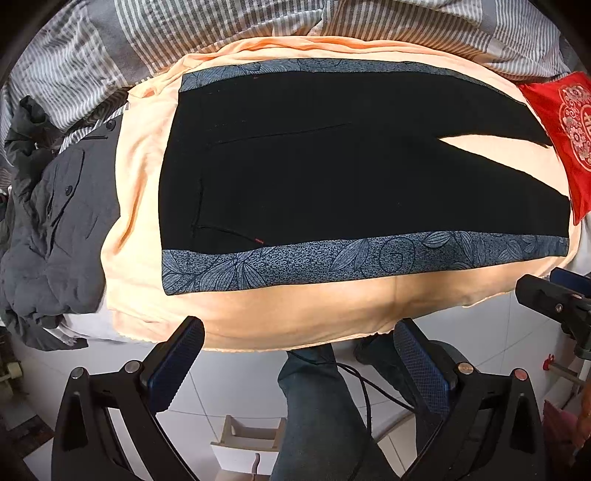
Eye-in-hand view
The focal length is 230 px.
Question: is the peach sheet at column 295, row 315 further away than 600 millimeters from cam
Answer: No.

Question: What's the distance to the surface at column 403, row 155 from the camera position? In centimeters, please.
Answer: 25.7 centimeters.

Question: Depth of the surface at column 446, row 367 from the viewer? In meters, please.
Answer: 0.062 meters.

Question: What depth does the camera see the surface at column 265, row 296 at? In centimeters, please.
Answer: 27.9 centimeters.

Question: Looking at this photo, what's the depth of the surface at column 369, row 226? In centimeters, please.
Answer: 24.9 centimeters.

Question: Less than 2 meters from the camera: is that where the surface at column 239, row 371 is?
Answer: Yes.

